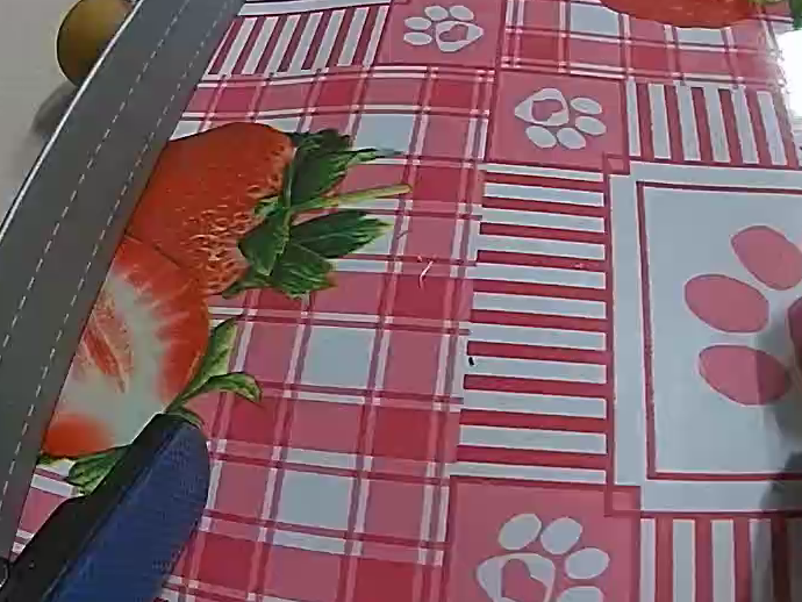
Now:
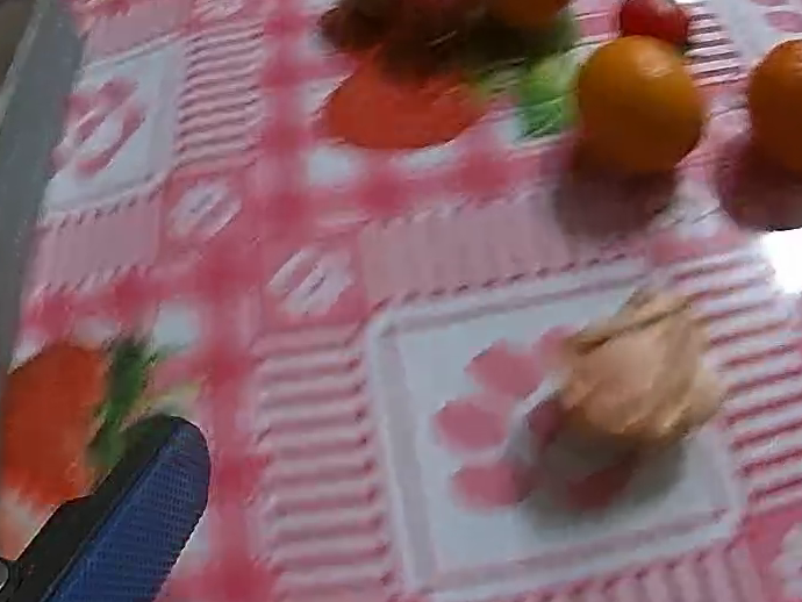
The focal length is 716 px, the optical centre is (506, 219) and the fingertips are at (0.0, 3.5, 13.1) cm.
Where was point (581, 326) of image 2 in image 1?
out of view
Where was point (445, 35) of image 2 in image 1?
out of view
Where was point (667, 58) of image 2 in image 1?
out of view
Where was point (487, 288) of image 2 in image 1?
[753, 170]
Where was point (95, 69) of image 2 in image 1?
out of view
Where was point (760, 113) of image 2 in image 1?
out of view
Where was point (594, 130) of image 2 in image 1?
out of view
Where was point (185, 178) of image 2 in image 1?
out of view
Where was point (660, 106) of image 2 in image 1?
out of view
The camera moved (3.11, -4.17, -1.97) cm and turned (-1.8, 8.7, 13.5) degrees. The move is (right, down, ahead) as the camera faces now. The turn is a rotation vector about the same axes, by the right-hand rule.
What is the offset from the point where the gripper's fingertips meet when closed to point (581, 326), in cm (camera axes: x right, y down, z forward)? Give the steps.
In image 1: out of view, so can't triangulate
Depth ≈ 16.6 cm
Right of the camera = (x - centre x) · depth / focal length = (581 - 506) · 16.6 / 716 = 1.7 cm
Down from the camera = (y - centre y) · depth / focal length = (326 - 219) · 16.6 / 716 = 2.5 cm
Offset = (right, down, depth) - fingertips = (1.7, 2.5, 16.6) - (0.0, 3.5, 13.1) = (1.7, -1.0, 3.5) cm
Between the fingers? no
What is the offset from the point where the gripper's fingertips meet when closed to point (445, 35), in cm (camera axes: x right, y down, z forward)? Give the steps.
In image 1: out of view, so can't triangulate
Depth ≈ 21.3 cm
Right of the camera ≈ -1.9 cm
Down from the camera ≈ -5.6 cm
Offset = (right, down, depth) - fingertips = (-1.9, -5.6, 21.3) - (0.0, 3.5, 13.1) = (-1.9, -9.1, 8.2) cm
Between the fingers? no
